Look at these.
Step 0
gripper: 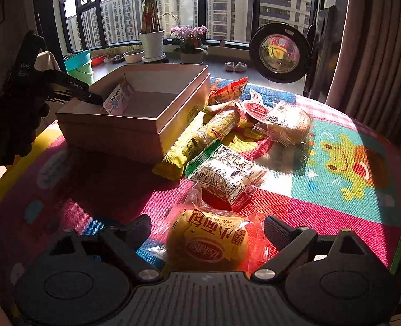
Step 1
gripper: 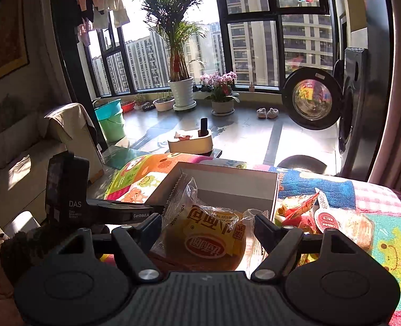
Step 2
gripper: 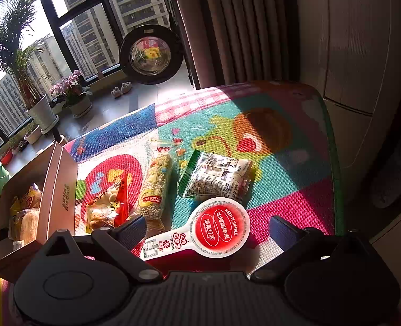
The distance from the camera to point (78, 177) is 30 cm.
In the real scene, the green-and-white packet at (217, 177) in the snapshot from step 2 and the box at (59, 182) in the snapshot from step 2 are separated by 23 cm, point to point.
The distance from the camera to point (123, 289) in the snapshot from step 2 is 5 cm.
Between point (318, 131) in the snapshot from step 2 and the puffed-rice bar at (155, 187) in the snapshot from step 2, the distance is 22 cm.
